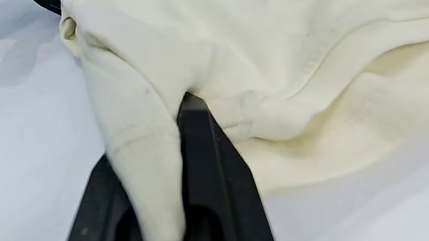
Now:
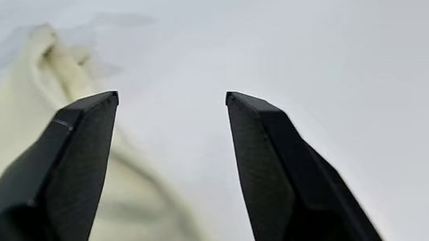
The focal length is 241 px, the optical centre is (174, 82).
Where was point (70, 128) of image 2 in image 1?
on the gripper
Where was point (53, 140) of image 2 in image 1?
on the gripper
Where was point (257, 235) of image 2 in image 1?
on the gripper
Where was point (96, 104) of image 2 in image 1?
on the gripper
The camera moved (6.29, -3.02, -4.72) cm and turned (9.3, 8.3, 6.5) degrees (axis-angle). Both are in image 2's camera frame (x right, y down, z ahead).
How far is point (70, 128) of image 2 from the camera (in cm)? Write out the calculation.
Match in image 1: it moves with the camera, so can't triangulate
Estimated depth ≈ 6.7 cm
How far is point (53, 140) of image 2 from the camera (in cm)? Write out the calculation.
Match in image 1: it moves with the camera, so can't triangulate
Estimated depth ≈ 6.3 cm
